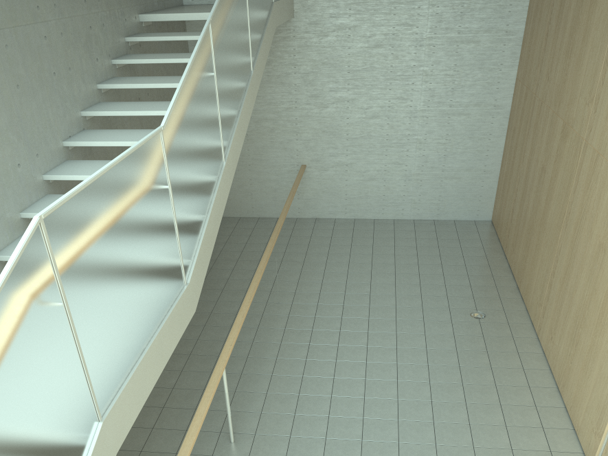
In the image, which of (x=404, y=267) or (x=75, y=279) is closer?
(x=75, y=279)

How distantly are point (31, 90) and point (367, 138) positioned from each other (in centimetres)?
552

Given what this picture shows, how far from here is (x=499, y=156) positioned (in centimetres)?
964

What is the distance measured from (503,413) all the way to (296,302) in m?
3.05

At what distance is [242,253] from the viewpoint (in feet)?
29.5

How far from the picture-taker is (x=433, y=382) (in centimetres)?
571

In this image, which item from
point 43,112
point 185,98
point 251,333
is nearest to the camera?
point 185,98

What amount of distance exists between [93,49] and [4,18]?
1495 millimetres

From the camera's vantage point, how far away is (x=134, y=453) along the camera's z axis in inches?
189

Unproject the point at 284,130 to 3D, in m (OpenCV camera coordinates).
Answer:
(-0.31, -1.42, 9.89)

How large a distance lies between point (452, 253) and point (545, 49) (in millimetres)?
2629

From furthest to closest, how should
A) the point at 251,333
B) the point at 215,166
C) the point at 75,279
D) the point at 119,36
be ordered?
the point at 119,36, the point at 251,333, the point at 215,166, the point at 75,279

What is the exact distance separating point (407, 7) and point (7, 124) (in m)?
6.01

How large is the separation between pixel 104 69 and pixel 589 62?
470cm

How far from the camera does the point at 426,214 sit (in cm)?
1006

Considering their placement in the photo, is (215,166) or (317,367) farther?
(317,367)

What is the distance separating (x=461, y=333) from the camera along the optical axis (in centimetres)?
662

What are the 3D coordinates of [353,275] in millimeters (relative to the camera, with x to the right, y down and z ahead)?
(675, 638, 8135)

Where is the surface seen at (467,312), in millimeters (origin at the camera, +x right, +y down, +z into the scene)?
(1970, 992, 7070)

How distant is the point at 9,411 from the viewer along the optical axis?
202 centimetres

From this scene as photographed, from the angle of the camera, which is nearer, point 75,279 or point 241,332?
point 75,279

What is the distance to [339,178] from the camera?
32.9 feet

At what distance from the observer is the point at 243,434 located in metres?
5.01
